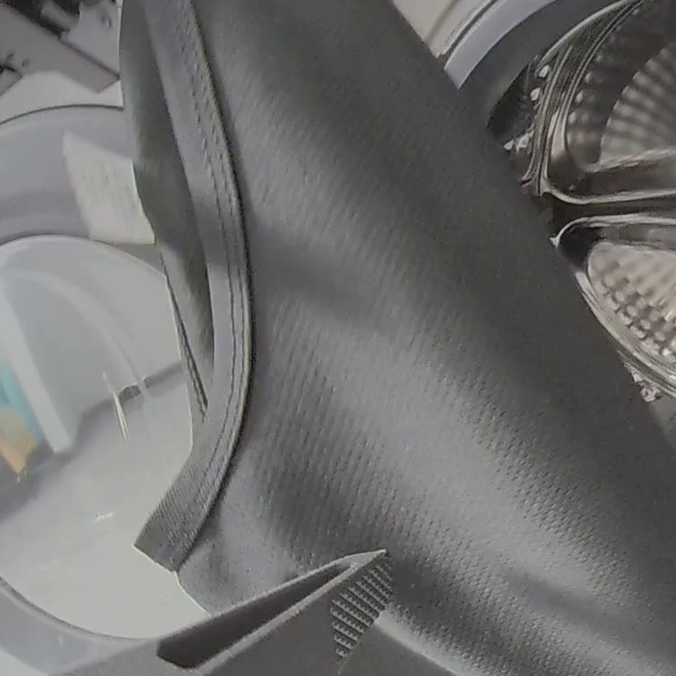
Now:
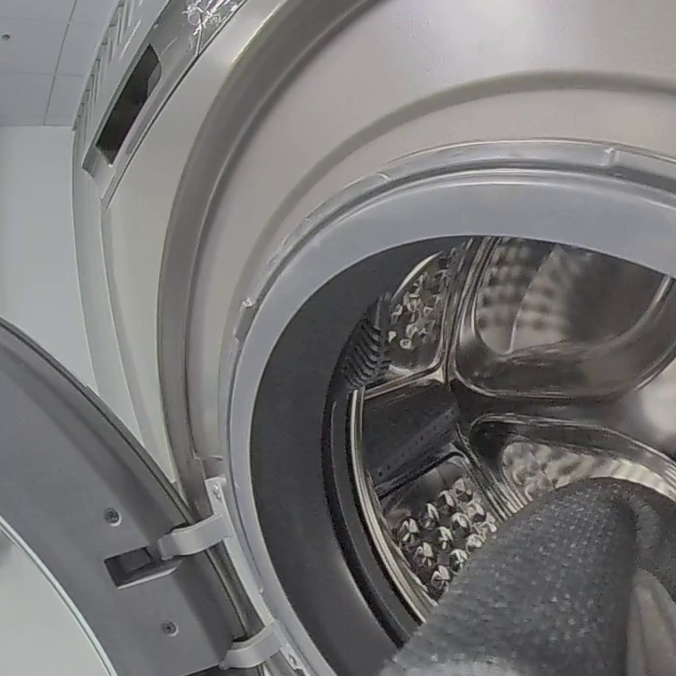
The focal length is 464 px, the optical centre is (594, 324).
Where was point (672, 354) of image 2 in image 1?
out of view
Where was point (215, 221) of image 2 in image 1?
[391, 6]
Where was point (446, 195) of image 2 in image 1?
out of view
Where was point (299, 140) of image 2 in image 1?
out of view
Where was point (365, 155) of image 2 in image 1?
out of view
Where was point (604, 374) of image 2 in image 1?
out of view
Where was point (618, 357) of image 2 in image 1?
out of view
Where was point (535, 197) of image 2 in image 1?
out of view
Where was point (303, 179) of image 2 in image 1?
out of view
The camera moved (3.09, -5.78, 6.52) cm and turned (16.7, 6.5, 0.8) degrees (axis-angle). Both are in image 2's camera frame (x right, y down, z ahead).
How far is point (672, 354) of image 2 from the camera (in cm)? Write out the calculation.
In image 1: out of view, so can't triangulate
Depth by eye ≈ 38.8 cm
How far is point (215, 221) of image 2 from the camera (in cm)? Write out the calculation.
In image 1: (391, 6)
Lens distortion: too large to triangulate
Depth by eye ≈ 16.5 cm
